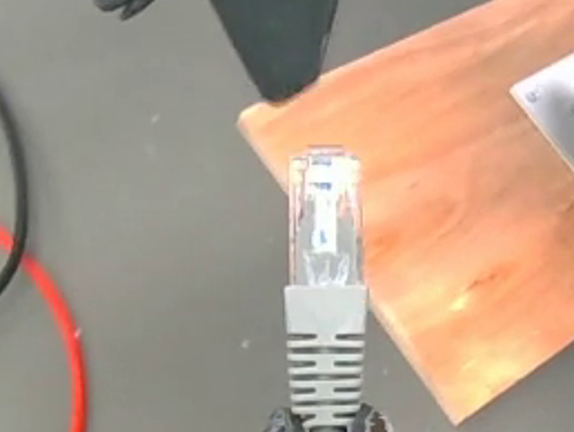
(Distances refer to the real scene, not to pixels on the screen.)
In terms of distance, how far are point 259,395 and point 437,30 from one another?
28.1cm

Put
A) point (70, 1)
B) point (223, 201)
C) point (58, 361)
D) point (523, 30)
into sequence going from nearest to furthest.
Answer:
point (58, 361)
point (223, 201)
point (70, 1)
point (523, 30)

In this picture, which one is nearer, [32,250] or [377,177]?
[32,250]

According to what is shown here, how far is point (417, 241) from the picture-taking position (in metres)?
0.514

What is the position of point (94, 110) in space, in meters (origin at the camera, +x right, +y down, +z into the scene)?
(-0.111, -0.060, 0.525)

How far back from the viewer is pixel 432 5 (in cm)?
61.4

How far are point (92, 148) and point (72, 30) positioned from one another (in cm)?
8.3

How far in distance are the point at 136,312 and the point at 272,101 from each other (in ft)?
0.983

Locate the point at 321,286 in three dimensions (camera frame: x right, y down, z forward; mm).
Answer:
(5, 10, 128)

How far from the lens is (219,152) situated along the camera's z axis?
527mm

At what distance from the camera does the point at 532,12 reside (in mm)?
621

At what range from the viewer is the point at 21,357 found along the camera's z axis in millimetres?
449

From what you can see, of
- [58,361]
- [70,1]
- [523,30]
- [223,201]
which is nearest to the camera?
[58,361]

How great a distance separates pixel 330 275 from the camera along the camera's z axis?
5.04 inches

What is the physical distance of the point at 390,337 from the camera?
49.2 cm

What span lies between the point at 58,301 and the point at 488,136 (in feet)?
0.929

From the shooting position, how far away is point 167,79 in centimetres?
54.5

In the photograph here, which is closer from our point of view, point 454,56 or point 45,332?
point 45,332

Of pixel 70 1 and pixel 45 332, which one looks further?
pixel 70 1

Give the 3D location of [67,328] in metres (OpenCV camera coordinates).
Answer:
(-0.113, 0.059, 0.457)

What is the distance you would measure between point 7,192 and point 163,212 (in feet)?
0.275

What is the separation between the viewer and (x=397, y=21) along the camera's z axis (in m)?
0.601

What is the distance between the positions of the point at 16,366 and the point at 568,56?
0.414 metres
